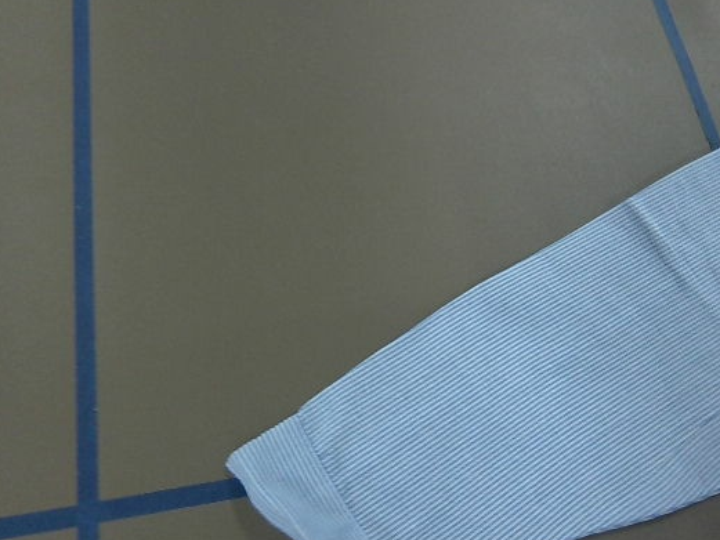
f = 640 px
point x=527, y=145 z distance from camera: 39.9 centimetres
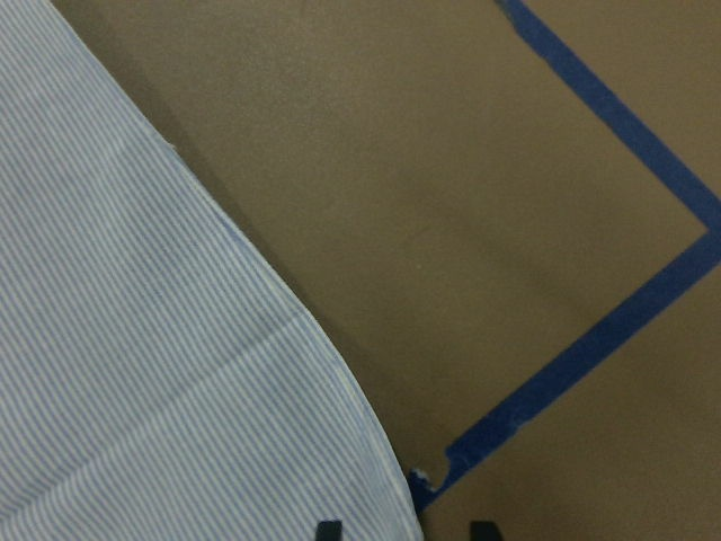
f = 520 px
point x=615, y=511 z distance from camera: 16.1 centimetres
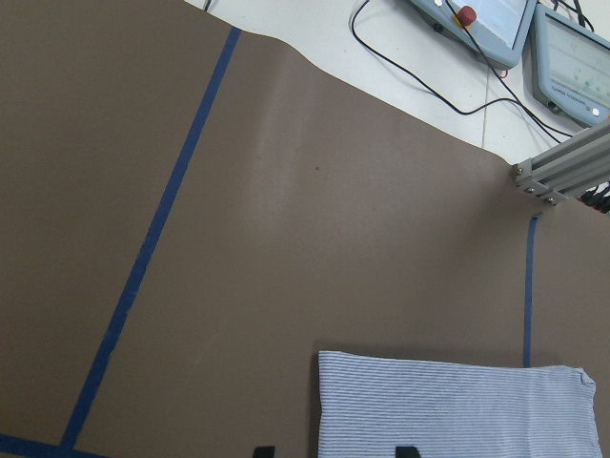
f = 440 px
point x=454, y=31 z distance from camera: 71.7 centimetres
